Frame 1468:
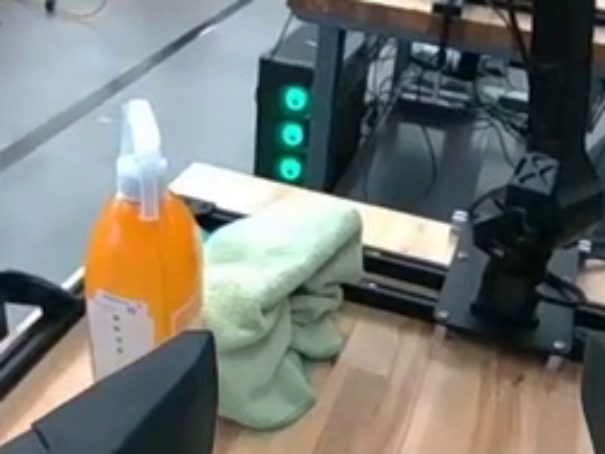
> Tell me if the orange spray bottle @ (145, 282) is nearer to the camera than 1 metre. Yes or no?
yes
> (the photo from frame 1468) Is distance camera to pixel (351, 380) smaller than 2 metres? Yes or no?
yes
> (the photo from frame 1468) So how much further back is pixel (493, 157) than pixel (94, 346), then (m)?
approx. 2.07 metres
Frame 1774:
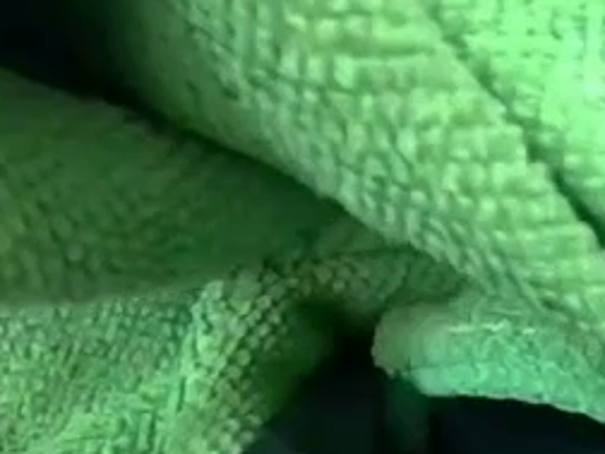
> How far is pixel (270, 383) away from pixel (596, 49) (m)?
approx. 0.05 metres
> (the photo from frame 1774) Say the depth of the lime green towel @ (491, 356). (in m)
approx. 0.08 metres
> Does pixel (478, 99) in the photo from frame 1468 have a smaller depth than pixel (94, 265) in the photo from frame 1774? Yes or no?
no
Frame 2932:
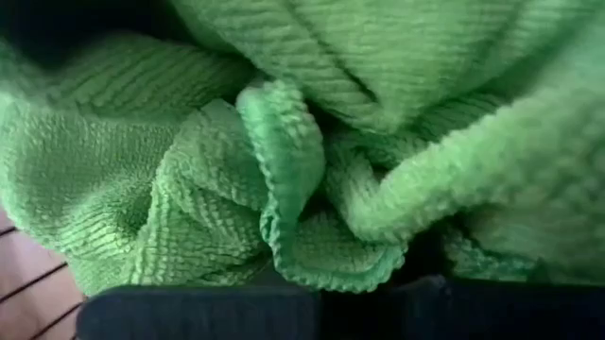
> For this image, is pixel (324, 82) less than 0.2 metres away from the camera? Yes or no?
yes
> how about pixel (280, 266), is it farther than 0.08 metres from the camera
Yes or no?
no
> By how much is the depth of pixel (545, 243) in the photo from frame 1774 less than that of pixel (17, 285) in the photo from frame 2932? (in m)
0.08 metres
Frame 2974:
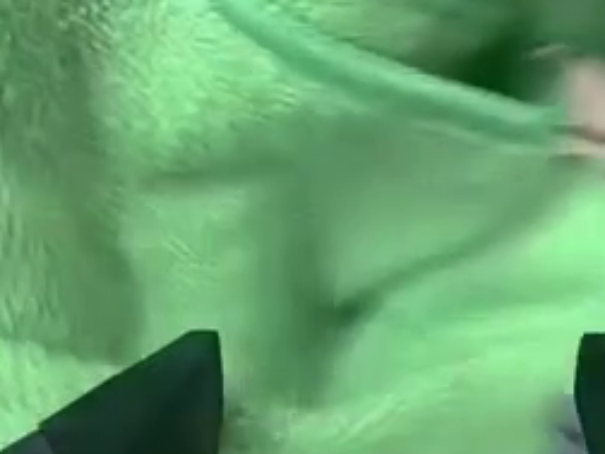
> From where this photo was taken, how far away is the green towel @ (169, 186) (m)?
approx. 0.12 metres
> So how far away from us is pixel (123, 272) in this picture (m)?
approx. 0.12 metres
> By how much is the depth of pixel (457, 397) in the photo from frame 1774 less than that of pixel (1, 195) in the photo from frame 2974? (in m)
0.02 metres
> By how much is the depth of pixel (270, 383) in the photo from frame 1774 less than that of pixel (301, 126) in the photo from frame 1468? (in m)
2.22 metres
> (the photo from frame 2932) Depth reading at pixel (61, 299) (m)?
approx. 0.15 metres
